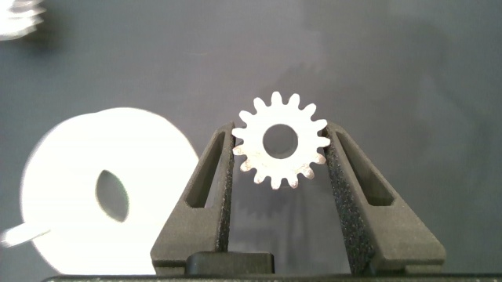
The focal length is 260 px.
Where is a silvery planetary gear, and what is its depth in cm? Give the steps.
Pixel: (281, 113)
Edge pixels: (279, 93), (282, 177)
Span in the image = sqrt((282 - 279)**2 + (177 - 93)**2) = 84 px
True span ~ 3.6 cm
Distance from the camera = focal length * true span / span in the image = 260 * 3.6 / 84 = 11.1 cm
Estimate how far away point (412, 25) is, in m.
0.175
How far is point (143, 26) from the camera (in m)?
0.203
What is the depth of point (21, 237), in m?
0.186
